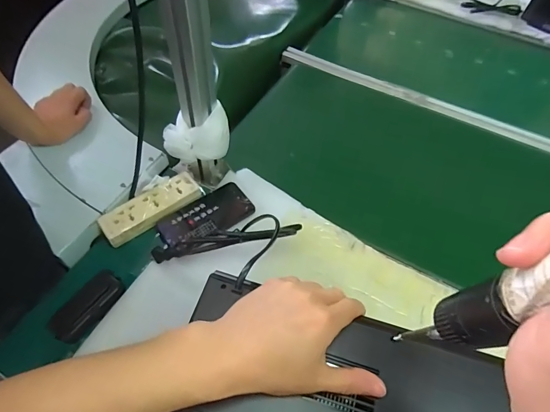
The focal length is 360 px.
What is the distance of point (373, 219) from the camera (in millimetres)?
816

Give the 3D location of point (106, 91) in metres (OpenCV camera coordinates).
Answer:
(-0.393, -0.267, 0.831)

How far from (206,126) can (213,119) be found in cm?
1.4

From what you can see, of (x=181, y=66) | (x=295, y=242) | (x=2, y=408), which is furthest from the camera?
(x=295, y=242)

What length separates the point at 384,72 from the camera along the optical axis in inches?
42.36

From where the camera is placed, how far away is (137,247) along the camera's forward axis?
1.926ft

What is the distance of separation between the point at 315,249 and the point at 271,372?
0.338 metres

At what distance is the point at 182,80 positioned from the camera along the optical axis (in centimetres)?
48.2

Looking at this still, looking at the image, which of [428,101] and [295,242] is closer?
[295,242]

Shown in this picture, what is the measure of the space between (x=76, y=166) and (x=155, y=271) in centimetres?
28.5

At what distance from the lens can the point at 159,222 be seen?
0.589 m

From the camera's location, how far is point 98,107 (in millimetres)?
696

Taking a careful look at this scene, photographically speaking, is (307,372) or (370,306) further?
(370,306)

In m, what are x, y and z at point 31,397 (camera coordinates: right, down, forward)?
(-0.174, 0.137, 0.251)

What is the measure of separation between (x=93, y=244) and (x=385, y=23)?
97.4 centimetres

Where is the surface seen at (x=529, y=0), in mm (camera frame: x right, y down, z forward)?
(745, -603, 1088)

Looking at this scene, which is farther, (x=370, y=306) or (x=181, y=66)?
(x=370, y=306)

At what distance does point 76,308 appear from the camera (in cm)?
49.9

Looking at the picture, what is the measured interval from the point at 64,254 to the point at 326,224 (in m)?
0.425

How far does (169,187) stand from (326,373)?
434mm

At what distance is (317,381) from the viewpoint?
27.9 centimetres

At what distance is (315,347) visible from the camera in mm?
280

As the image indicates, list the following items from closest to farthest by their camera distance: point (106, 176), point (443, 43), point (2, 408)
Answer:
point (2, 408) → point (106, 176) → point (443, 43)
